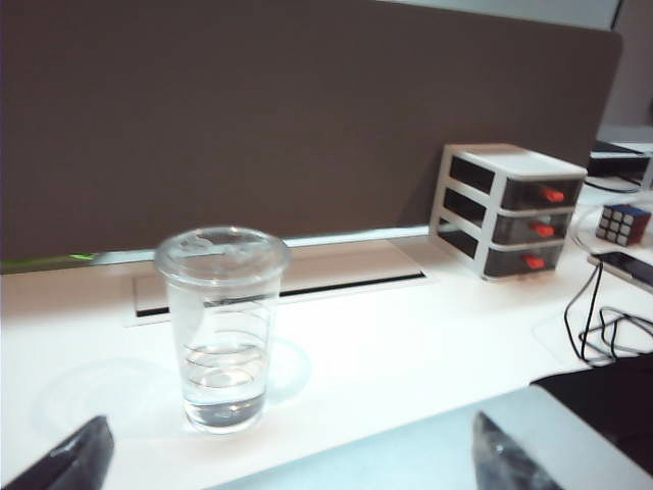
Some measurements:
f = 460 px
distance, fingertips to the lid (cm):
25
